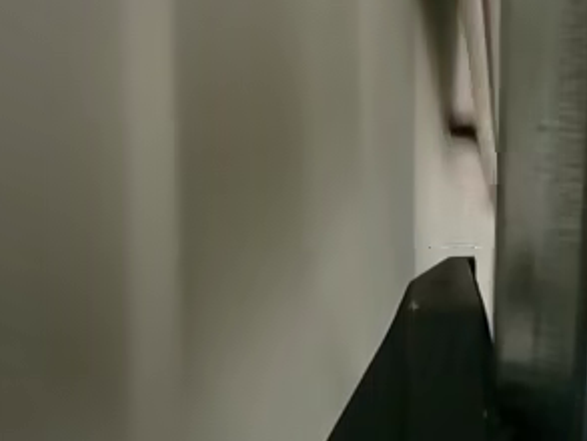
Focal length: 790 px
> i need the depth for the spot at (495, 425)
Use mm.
63 millimetres.
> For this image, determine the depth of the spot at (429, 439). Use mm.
61 millimetres.
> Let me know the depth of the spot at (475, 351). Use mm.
69 millimetres.
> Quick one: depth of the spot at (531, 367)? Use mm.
62 millimetres.
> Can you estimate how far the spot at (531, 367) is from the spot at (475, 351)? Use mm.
8 millimetres.
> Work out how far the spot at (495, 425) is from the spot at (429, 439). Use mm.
6 millimetres.
